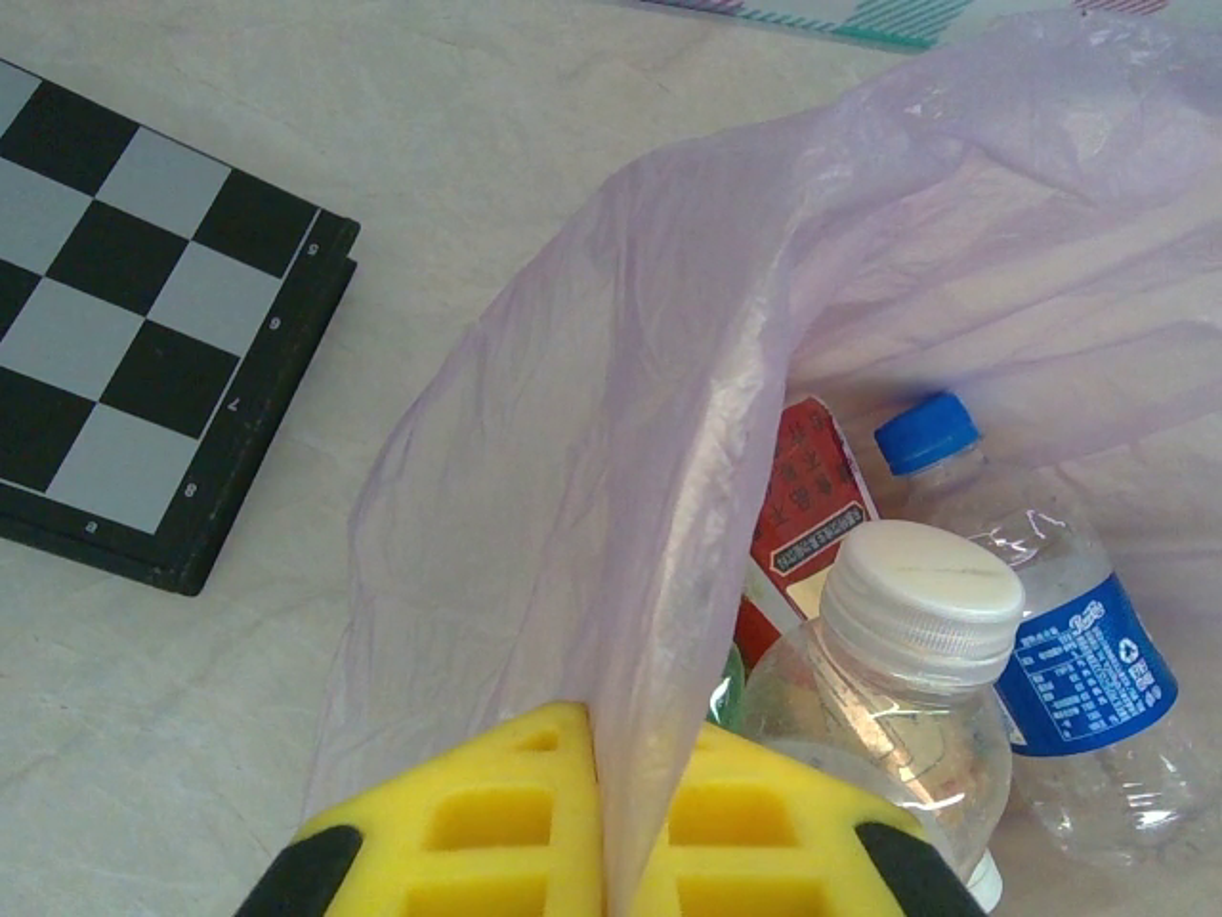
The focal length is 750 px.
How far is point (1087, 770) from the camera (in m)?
0.225
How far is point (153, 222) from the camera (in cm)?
31.6
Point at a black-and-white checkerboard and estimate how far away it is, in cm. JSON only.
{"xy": [172, 285], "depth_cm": 31.4}
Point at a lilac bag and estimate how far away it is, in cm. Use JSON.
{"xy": [990, 224], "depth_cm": 18.4}
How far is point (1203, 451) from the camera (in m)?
0.233
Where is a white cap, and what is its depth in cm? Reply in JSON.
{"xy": [923, 606], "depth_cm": 15.6}
